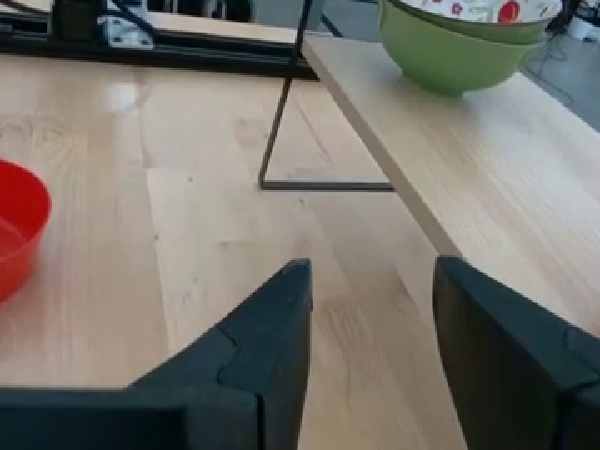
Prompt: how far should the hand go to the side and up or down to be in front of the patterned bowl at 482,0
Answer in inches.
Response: 4.3 inches right and 1.8 inches up

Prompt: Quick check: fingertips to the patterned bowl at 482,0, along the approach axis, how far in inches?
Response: ~12.4 inches

